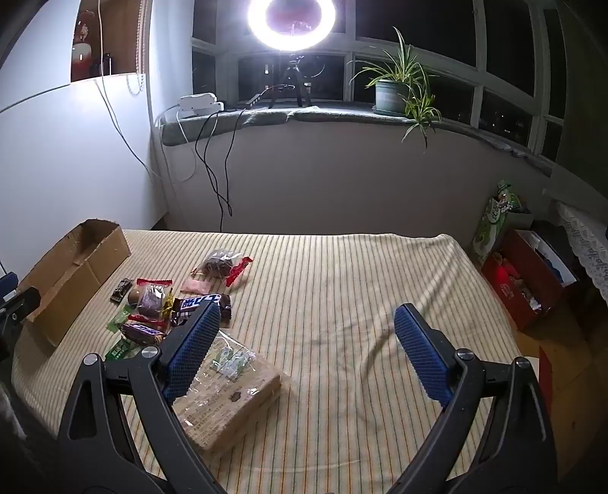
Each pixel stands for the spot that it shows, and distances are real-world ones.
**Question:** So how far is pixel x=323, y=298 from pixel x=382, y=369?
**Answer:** About 0.120 m.

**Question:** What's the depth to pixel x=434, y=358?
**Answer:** About 0.067 m.

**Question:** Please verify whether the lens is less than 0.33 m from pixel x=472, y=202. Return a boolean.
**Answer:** False

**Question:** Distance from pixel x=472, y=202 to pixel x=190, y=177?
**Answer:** About 0.983 m.

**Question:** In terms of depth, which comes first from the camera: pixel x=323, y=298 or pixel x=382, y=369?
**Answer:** Pixel x=382, y=369.

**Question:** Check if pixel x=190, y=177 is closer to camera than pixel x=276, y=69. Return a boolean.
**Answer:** True

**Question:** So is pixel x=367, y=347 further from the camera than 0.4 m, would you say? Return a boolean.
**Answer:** False

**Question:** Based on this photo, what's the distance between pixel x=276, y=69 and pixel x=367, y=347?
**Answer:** About 1.470 m.

